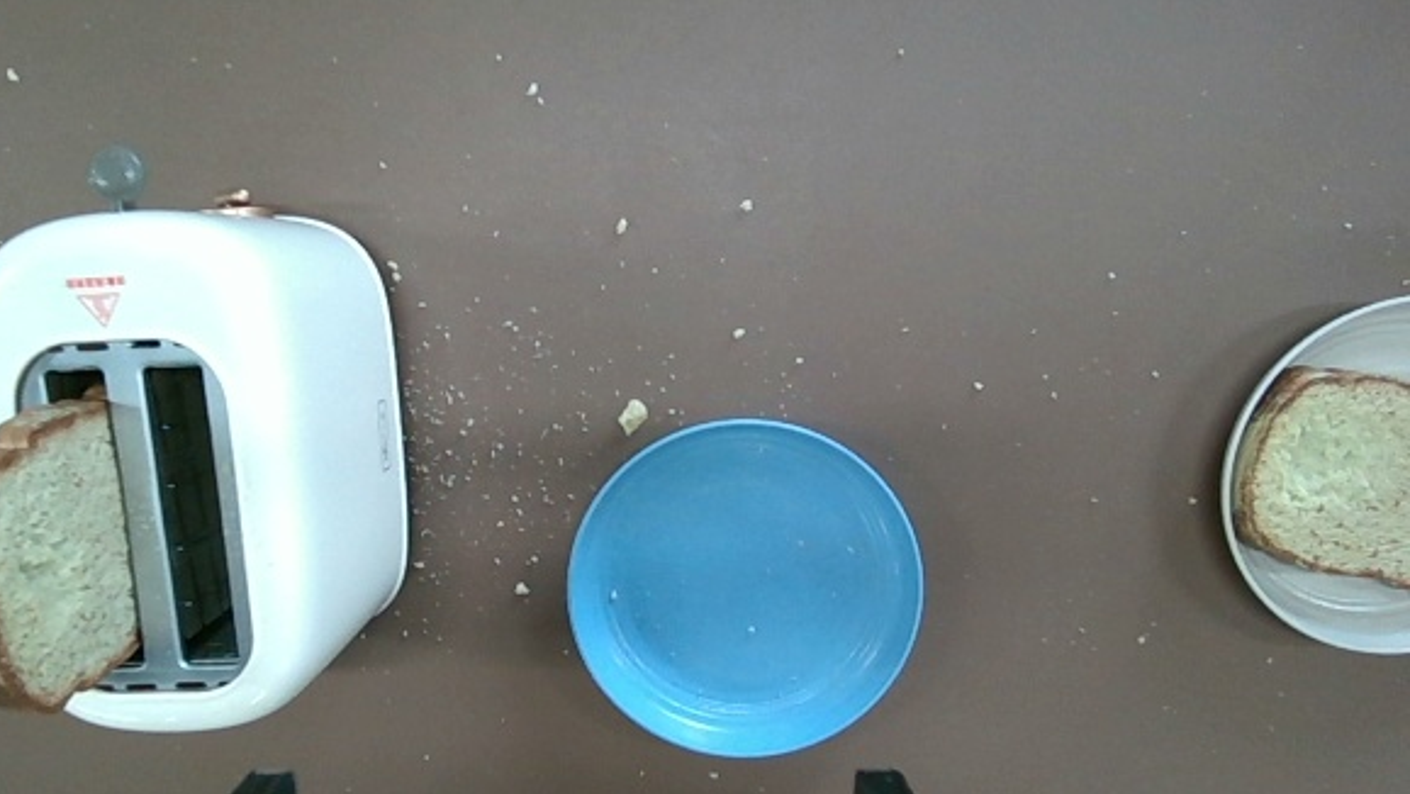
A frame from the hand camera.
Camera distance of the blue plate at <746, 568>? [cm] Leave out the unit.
54.2
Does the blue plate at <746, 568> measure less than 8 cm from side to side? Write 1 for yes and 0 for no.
0
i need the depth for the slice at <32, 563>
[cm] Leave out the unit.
33.7
